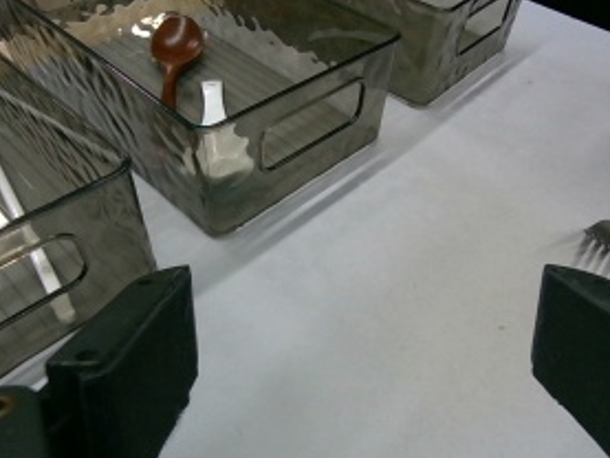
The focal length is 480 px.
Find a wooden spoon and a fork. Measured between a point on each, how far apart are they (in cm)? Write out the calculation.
Wooden spoon: pixel (177, 45), depth ~ 37.0 cm
Fork: pixel (608, 232), depth ~ 30.1 cm
Difference across the image ~ 33.1 cm
Depth difference = 37.0 - 30.1 = 6.9 cm
Total distance = sqrt(difference across the image**2 + depth difference**2) = sqrt(33.1**2 + 6.9**2) = 33.8 cm
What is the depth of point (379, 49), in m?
0.276
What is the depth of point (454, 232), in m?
0.294
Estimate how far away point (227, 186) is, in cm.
25.2
